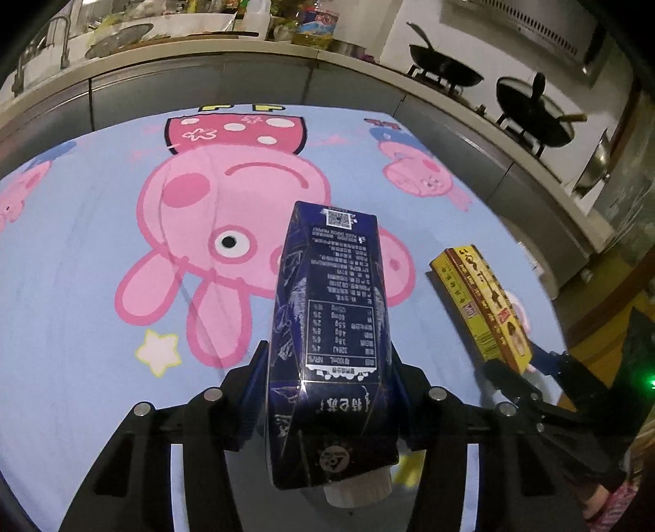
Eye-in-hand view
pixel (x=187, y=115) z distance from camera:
27.0 cm
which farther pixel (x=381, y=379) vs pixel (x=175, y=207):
pixel (x=175, y=207)
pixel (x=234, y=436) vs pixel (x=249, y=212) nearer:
pixel (x=234, y=436)
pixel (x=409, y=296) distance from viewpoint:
18.7 cm
